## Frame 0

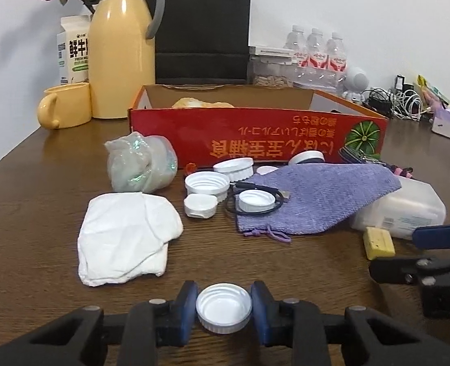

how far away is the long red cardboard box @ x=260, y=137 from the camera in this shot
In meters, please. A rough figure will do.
0.34
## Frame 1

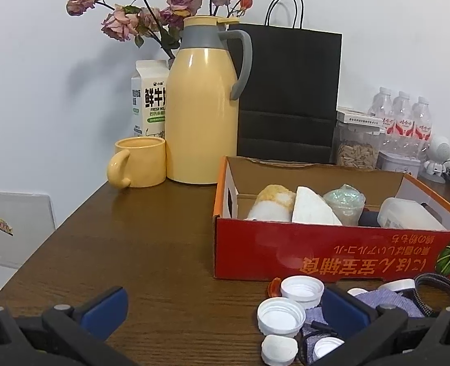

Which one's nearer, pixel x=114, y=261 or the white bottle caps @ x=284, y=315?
white bottle caps @ x=284, y=315
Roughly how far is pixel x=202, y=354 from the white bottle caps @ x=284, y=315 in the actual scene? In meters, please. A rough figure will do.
0.07
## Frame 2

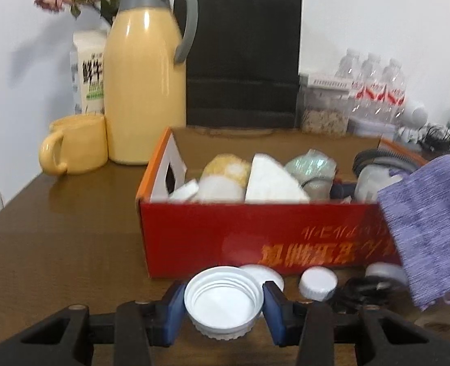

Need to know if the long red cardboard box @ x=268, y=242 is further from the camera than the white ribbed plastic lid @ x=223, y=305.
yes
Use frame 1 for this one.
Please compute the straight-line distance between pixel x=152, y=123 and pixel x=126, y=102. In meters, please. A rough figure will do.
0.22
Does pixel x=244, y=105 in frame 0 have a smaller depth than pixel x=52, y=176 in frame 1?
yes
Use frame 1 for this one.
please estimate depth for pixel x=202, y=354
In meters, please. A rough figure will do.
0.21
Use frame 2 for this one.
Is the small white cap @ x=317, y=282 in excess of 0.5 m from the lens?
no
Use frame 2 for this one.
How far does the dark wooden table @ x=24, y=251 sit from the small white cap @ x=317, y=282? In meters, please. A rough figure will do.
0.28
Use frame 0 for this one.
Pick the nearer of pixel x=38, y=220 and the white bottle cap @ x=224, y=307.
white bottle cap @ x=224, y=307
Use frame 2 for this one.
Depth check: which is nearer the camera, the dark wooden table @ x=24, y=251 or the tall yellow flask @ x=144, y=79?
dark wooden table
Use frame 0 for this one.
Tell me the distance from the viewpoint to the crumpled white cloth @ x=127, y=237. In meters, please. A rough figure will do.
0.20
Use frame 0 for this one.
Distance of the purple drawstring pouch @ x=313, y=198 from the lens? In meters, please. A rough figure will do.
0.26
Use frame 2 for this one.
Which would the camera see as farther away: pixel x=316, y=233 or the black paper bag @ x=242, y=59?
black paper bag @ x=242, y=59
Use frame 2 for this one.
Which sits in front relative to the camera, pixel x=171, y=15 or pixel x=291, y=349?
pixel x=291, y=349
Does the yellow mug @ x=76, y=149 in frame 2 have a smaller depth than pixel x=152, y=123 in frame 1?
yes
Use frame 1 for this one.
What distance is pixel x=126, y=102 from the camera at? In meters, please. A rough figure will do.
0.78
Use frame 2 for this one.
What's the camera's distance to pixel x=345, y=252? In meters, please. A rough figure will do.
0.23
